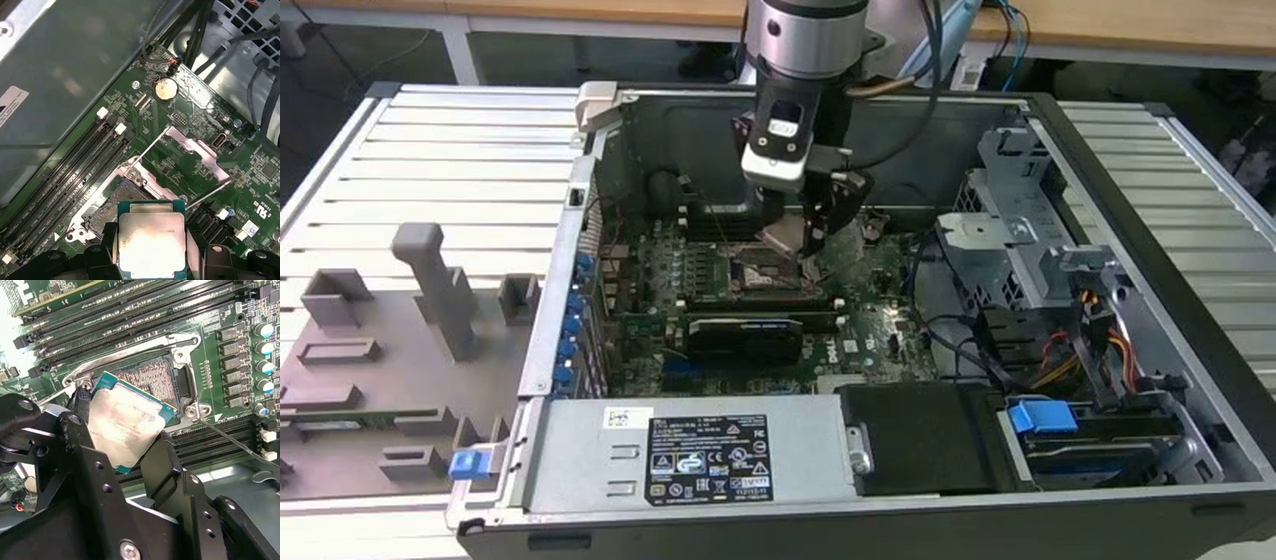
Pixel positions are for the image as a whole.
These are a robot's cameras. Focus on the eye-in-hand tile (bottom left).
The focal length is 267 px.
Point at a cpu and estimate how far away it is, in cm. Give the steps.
Position in the image: (124, 416)
Opposite edges: (91, 393), (151, 443)
Span in pixels = sqrt((151 - 91)^2 + (443 - 393)^2) = 78 px
Real span: about 4.4 cm
Distance from the camera = focal length * real span / span in pixels = 267 * 4.4 / 78 = 15.1 cm
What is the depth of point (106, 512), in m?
0.068
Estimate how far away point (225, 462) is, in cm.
23.6
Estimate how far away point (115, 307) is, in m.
0.171
